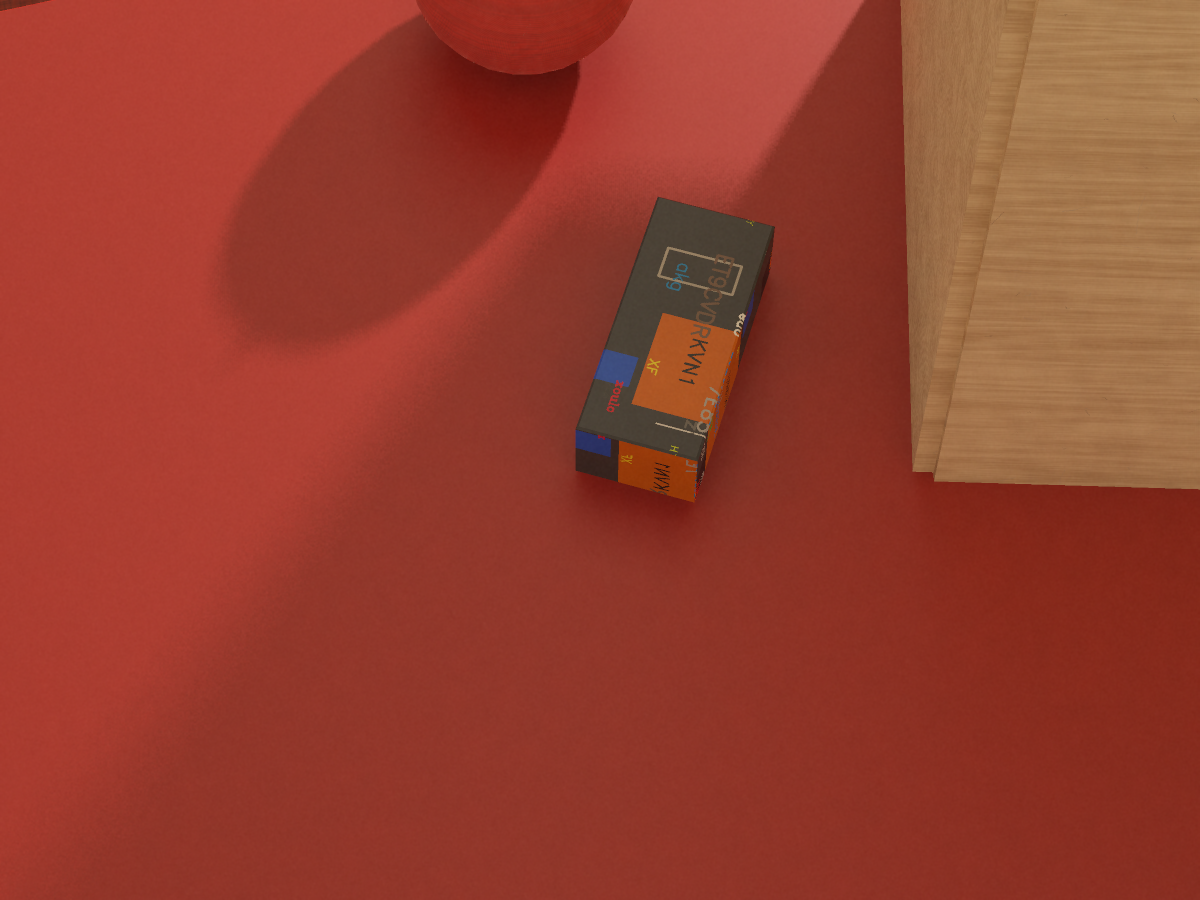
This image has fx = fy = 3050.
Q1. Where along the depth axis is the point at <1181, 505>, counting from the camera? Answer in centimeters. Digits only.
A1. 103.0

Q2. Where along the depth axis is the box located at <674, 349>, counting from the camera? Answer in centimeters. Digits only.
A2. 102.3

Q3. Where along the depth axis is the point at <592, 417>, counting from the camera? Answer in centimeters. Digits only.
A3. 101.0

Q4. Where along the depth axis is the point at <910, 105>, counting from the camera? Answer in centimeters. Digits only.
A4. 108.2

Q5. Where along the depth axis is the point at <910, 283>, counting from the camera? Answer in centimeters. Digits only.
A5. 106.2

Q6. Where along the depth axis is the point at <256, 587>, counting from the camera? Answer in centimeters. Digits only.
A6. 101.1

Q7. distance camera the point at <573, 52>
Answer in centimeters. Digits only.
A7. 108.0

